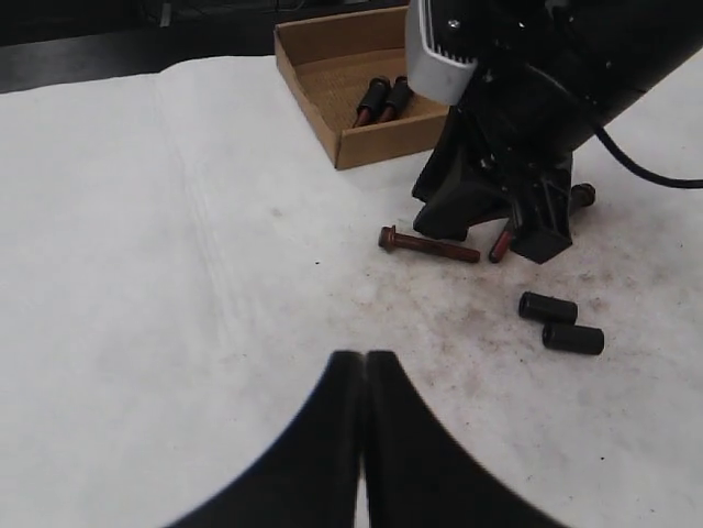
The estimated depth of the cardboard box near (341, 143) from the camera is 0.414 meters.
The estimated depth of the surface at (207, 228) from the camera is 0.385 meters.
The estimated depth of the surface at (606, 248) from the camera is 0.417 meters.
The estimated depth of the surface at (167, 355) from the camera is 0.323 meters.
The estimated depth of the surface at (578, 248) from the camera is 0.414 meters.
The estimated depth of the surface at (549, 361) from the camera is 0.350 meters.
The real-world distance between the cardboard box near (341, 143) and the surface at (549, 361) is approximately 0.213 meters.
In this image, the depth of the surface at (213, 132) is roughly 0.448 meters.
